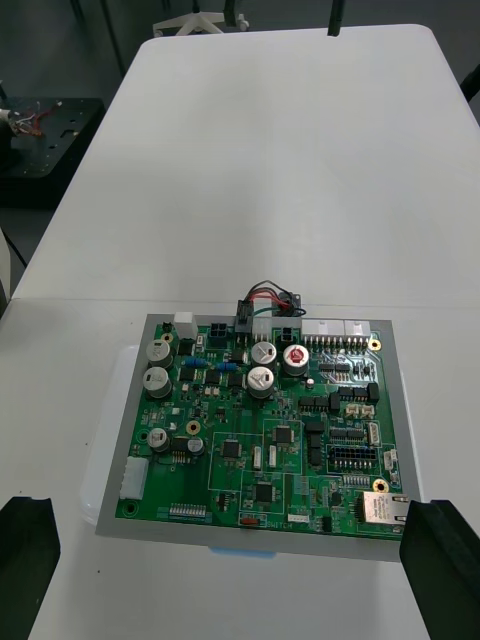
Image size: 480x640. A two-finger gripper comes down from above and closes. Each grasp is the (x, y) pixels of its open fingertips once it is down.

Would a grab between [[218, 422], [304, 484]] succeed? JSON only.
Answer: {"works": false, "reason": "misses"}

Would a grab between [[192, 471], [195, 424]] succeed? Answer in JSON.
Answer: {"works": true}

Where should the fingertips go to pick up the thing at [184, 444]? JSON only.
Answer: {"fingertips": [[163, 468], [175, 420]]}

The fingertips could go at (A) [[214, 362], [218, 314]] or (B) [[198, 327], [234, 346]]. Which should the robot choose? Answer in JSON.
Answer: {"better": "A", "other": "blocked"}

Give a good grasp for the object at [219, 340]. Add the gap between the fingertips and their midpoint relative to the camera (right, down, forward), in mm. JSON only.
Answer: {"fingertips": [[217, 354], [222, 320]], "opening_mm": 30, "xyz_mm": [-11, 12, 300]}

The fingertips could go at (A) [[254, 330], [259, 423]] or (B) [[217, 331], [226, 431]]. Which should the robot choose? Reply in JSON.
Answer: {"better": "A", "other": "misses"}

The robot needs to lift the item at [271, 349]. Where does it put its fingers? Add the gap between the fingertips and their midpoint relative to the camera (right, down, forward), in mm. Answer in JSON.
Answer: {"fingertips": [[256, 327], [269, 427]], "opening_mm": 79, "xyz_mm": [20, 37, 280]}

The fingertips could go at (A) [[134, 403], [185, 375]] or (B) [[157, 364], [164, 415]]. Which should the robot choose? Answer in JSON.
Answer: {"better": "A", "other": "blocked"}

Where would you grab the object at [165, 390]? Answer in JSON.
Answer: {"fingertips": [[124, 392], [195, 378]]}

